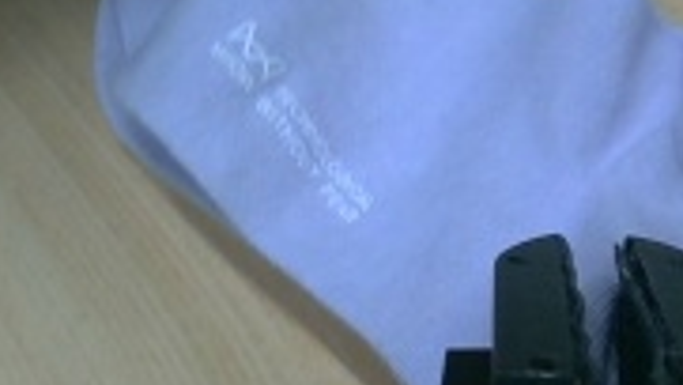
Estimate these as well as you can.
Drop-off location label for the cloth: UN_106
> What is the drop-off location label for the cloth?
UN_106
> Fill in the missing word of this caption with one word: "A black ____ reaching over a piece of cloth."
Gripper
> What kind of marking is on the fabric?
Blurry white printed logo and text
> Range to the surface at 507,239? Answer in a sentence.
The camera sees the surface at 507,239 at a depth of 0.122 meters.
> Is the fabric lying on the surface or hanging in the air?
Lying on the surface
